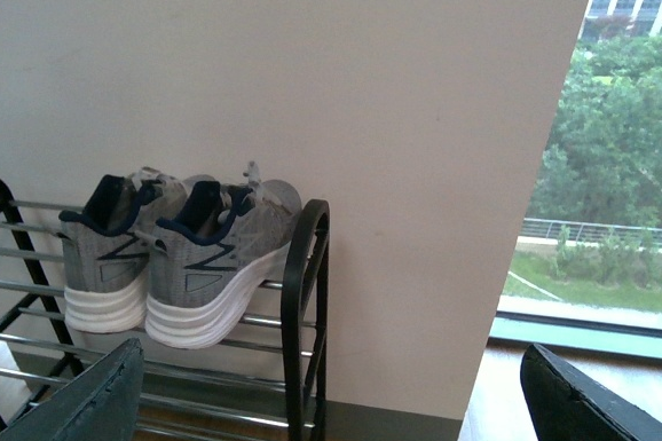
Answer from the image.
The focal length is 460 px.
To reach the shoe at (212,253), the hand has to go left.
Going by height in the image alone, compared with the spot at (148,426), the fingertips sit higher.
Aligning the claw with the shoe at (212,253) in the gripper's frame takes 3.1 inches left and 4.8 inches down.
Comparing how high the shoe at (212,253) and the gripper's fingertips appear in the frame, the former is higher.
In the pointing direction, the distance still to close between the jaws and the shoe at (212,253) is 9.9 inches.
